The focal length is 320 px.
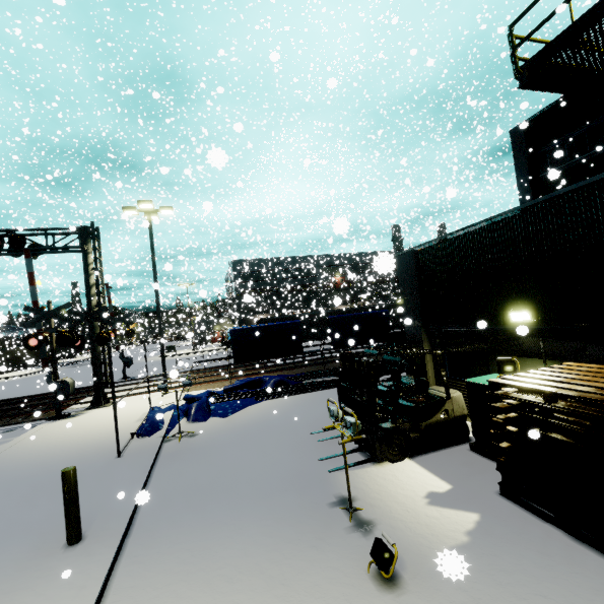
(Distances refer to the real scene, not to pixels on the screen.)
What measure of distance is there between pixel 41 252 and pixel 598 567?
21.0 meters

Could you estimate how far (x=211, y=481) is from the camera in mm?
7062

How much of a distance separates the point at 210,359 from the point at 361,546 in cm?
2995

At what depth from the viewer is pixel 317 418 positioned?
10.6 meters

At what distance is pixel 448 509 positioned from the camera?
17.2 ft

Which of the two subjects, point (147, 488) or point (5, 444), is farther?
point (5, 444)

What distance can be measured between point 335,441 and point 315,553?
4040mm

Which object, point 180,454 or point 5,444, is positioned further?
point 5,444

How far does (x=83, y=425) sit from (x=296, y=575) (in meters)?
11.7

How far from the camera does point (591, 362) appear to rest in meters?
6.13

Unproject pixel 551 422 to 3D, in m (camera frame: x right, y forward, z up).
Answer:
(3.44, 4.51, -1.67)

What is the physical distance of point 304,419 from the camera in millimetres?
10612

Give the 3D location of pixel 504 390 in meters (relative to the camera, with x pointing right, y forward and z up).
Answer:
(3.43, 5.54, -1.51)

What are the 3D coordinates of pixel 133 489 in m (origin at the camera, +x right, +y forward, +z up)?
(-3.54, 6.76, -3.94)

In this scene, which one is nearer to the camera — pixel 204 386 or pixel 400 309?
pixel 400 309

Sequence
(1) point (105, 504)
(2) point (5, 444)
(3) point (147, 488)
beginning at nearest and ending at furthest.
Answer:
1. (1) point (105, 504)
2. (3) point (147, 488)
3. (2) point (5, 444)

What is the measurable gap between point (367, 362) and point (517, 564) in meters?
3.95

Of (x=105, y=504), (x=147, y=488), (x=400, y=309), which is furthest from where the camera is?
(x=400, y=309)

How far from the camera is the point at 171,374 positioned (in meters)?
3.76

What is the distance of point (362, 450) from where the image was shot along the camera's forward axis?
7.68 m

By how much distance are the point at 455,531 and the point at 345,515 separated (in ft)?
5.41

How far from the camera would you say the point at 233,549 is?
4822 millimetres

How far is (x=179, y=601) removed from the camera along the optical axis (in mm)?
4005
